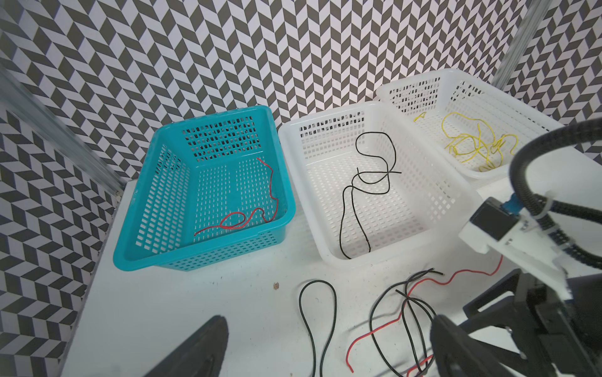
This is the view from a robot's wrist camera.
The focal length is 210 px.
Input: After exchanging the two side halves of this picture, would the right half contain the blue basket at pixel (x=203, y=178)? Return JSON.
Output: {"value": "yes"}
Input: If you push the blue basket at pixel (x=203, y=178) toward the centre of the photo, on which side of it are you, left or right? Return JSON.
Output: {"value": "left"}
